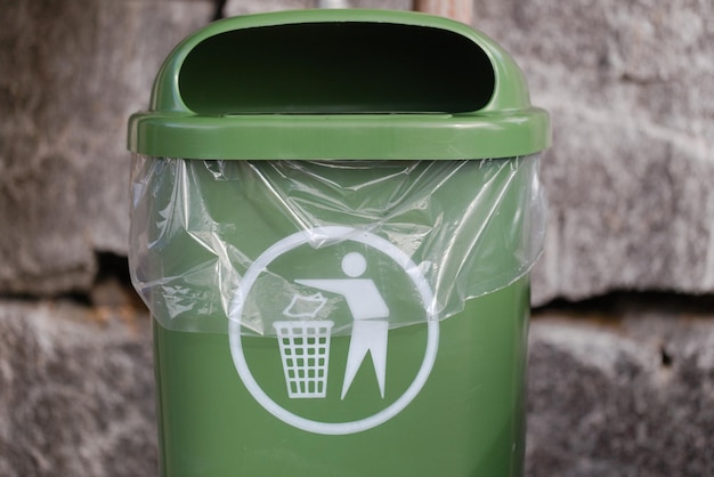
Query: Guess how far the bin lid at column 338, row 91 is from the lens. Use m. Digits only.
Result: 1.43
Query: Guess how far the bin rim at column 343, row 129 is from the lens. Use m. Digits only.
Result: 1.16
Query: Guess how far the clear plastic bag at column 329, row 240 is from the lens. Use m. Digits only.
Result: 1.20
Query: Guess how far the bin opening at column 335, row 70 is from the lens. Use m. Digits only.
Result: 1.42
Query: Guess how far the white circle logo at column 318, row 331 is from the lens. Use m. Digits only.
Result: 1.21
